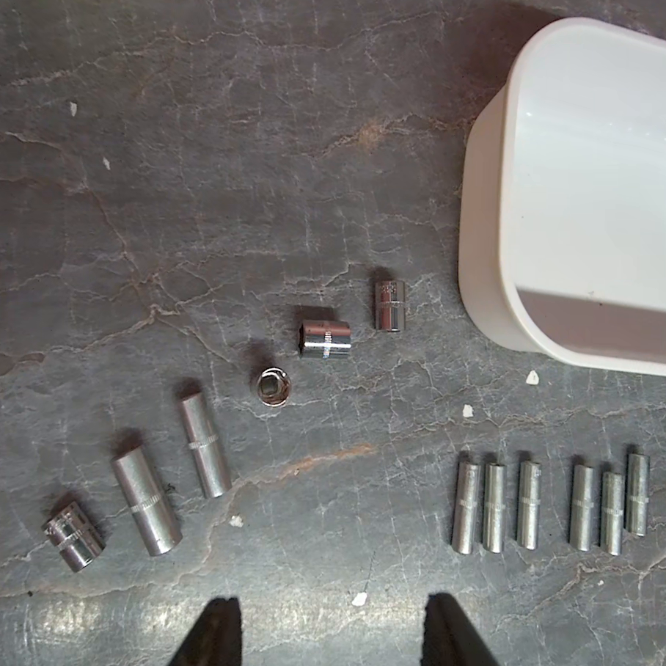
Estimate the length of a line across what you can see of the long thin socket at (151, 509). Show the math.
True size ≈ 4.8 cm
Opposite edges: (127, 452), (168, 550)
Size in pixels = sqrt((168 - 127)^2 + (550 - 452)^2) = 106 px
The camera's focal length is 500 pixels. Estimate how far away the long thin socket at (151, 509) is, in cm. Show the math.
Distance from the camera = focal length * true size / size in pixels = 500 * 4.8 / 106 = 22.6 cm
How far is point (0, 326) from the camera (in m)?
0.23
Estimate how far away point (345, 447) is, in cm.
27.4
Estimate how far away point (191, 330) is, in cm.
25.6
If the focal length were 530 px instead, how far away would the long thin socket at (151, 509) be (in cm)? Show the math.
Distance from the camera = focal length * true size / size in pixels = 530 * 4.8 / 106 = 24.0 cm
